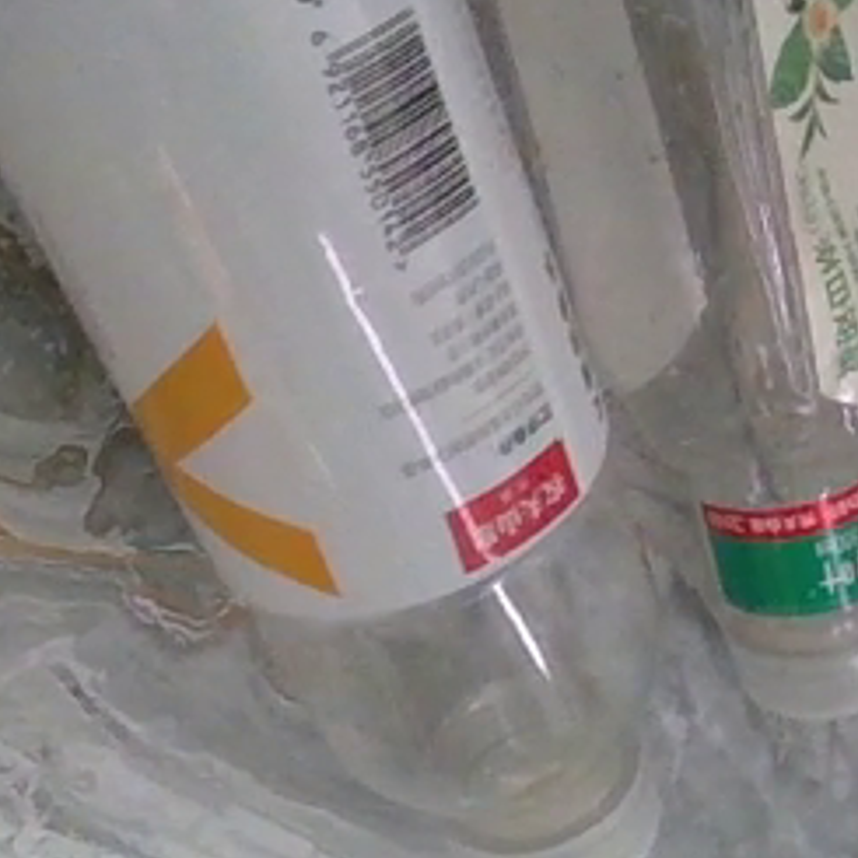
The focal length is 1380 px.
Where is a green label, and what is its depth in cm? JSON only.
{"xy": [796, 558], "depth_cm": 29.4}
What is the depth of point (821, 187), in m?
0.26
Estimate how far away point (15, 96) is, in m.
0.16
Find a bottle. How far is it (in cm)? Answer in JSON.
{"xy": [211, 47], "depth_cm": 15.7}
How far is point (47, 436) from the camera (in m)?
0.21
